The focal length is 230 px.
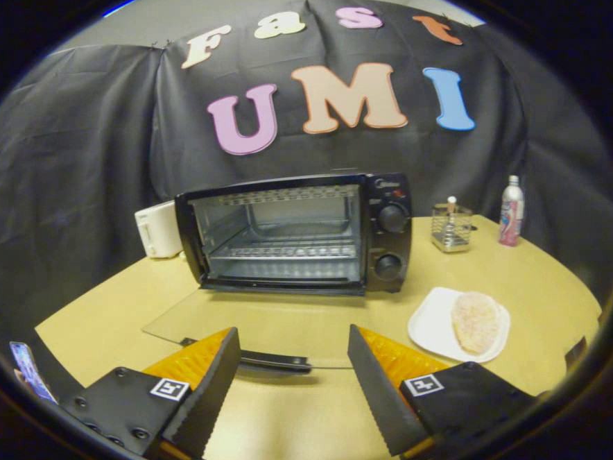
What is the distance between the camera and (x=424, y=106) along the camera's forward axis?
1.907 feet

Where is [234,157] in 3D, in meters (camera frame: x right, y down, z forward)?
(-0.268, -0.314, 0.784)

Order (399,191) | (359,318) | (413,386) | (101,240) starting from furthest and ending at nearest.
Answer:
(101,240)
(359,318)
(399,191)
(413,386)

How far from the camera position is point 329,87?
615 millimetres

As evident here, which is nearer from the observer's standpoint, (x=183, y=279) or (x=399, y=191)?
(x=399, y=191)

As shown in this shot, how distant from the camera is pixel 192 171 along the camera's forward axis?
2.725 ft

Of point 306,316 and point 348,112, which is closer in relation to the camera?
point 306,316

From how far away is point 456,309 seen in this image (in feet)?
0.817

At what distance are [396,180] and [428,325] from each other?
0.706 feet

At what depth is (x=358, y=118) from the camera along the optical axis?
648mm

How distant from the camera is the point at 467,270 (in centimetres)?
35.3

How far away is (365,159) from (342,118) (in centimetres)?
17.7

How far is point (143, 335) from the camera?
0.827ft

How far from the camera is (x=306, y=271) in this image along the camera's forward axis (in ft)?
1.216

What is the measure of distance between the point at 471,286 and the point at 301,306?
29.7 cm

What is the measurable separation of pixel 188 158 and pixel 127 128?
382mm

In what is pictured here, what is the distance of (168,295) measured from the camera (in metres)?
0.377

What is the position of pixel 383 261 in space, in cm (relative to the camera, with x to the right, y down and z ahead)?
(10.4, 4.8, 29.2)

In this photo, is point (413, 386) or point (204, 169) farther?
point (204, 169)

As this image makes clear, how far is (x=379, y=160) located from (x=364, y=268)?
0.522 metres

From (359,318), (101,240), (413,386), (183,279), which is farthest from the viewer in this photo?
(101,240)

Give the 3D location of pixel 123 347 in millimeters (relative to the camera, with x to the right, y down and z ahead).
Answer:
(-281, 203, 215)

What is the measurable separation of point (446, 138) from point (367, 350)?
80.4cm
